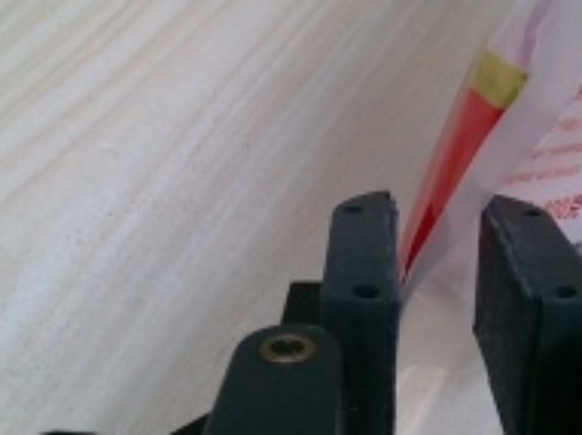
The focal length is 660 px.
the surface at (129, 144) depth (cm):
20.1
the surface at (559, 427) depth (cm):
8.0
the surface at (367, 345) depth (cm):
8.1
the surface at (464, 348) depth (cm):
17.7
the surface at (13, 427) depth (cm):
16.2
